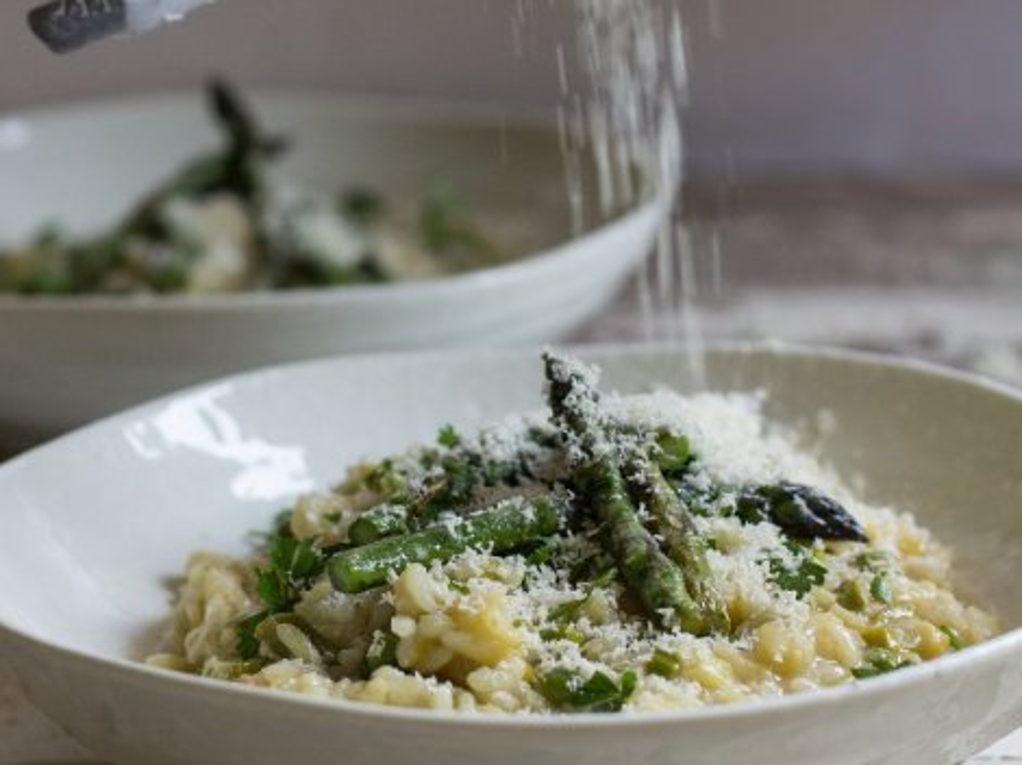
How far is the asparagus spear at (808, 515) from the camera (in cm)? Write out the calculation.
Edge pixels: (736, 503), (863, 529)
Real size ≈ 2.8 cm
Size in the image = sqrt((863 - 736)^2 + (529 - 503)^2) = 130 px
Focal length ≈ 3010 px
Depth = focal length * real size / size in the image = 3010 * 2.8 / 130 = 64.8 cm
